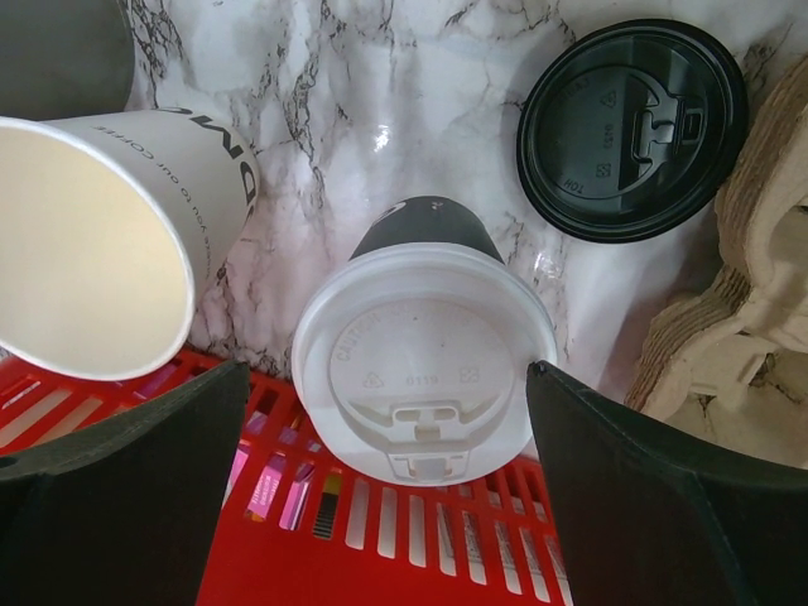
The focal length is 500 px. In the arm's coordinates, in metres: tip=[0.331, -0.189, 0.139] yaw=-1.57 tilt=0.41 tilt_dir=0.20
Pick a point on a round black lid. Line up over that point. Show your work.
Round black lid: at (635, 120)
Spot straight below the gripper: (388, 360)
Gap right in the picture ~ 0.098 m
Gap up in the picture ~ 0.060 m
Picture right, in the arm's axes = (cos(yaw), sin(yaw)) = (cos(-1.57), sin(-1.57)) = (0.001, -1.000)
Picture up, in the arm's axes = (-sin(yaw), cos(yaw)) = (1.000, 0.001)
Move = gap right * picture right + gap up * picture up = 0.098 * (0.001, -1.000) + 0.060 * (1.000, 0.001) = (0.060, -0.098) m
New position = tip + move = (0.331, -0.189) + (0.060, -0.098) = (0.391, -0.287) m
Length of the move = sqrt(0.060**2 + (-0.098)**2) = 0.115 m
Lined up before moving (within 0.02 m)? 0.115 >= 0.02, so no
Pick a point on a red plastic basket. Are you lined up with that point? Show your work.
Red plastic basket: at (371, 542)
Spot straight below the gripper: (388, 360)
Gap right in the picture ~ -0.011 m
Gap up in the picture ~ -0.108 m
Picture right, in the arm's axes = (cos(yaw), sin(yaw)) = (cos(-1.57), sin(-1.57)) = (0.001, -1.000)
Picture up, in the arm's axes = (-sin(yaw), cos(yaw)) = (1.000, 0.001)
Move = gap right * picture right + gap up * picture up = -0.011 * (0.001, -1.000) + (-0.108) * (1.000, 0.001) = (-0.108, 0.011) m
New position = tip + move = (0.331, -0.189) + (-0.108, 0.011) = (0.223, -0.178) m
Length of the move = sqrt((-0.108)**2 + 0.011**2) = 0.109 m
Lined up (within 0.02 m)? 0.109 >= 0.02, so no
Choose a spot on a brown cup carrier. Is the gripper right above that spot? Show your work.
Brown cup carrier: at (713, 337)
Spot straight below the gripper: (388, 360)
Gap right in the picture ~ 0.131 m
Gap up in the picture ~ -0.020 m (as if seen from straight overhead; perspective puts the point's pixel above the landing spot)
Picture right, in the arm's axes = (cos(yaw), sin(yaw)) = (cos(-1.57), sin(-1.57)) = (0.001, -1.000)
Picture up, in the arm's axes = (-sin(yaw), cos(yaw)) = (1.000, 0.001)
Move = gap right * picture right + gap up * picture up = 0.131 * (0.001, -1.000) + (-0.020) * (1.000, 0.001) = (-0.020, -0.131) m
New position = tip + move = (0.331, -0.189) + (-0.020, -0.131) = (0.311, -0.320) m
Length of the move = sqrt((-0.020)**2 + (-0.131)**2) = 0.133 m
Lined up (within 0.02 m)? 0.133 >= 0.02, so no
